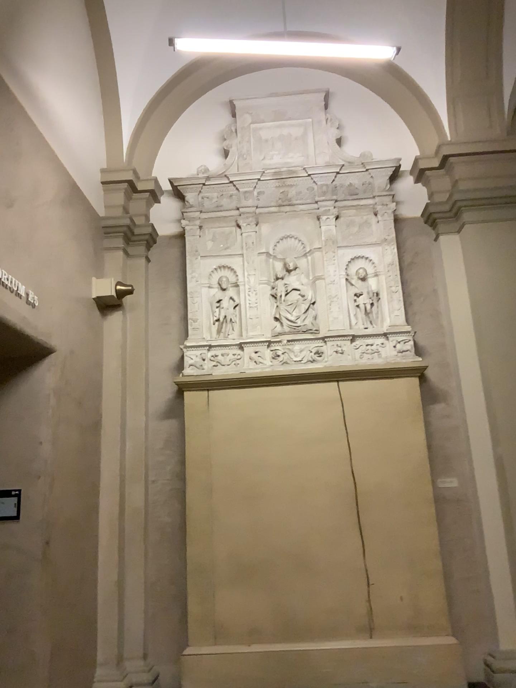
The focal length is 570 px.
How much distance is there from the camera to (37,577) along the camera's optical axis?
381 cm

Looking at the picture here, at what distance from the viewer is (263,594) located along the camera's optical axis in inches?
187

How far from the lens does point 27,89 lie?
3.91m

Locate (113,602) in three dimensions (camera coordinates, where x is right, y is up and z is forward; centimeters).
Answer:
(-119, -220, 475)

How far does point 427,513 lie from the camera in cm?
486

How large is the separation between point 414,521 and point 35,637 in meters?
3.01

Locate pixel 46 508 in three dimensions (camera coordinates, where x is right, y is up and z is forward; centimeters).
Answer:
(-147, -119, 400)

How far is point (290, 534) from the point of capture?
16.0 ft

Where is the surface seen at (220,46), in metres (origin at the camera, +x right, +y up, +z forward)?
(-0.24, 1.95, 3.84)

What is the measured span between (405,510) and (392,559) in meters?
0.41

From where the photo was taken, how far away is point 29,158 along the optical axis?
386cm

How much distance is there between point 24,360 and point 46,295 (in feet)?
1.59

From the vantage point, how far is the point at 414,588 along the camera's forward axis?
4.70 m

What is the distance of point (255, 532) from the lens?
16.1 ft

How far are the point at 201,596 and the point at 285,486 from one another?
1.14m

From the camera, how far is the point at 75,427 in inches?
172

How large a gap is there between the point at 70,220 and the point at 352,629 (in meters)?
4.01
